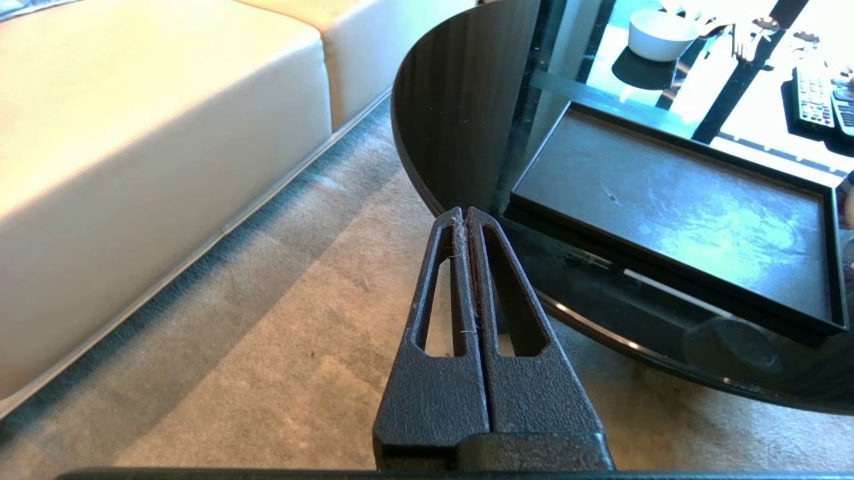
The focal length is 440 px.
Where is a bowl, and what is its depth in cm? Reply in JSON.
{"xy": [662, 34], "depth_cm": 82.7}
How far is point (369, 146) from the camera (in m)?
1.317
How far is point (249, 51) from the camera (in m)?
0.790
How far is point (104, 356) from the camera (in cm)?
84.9
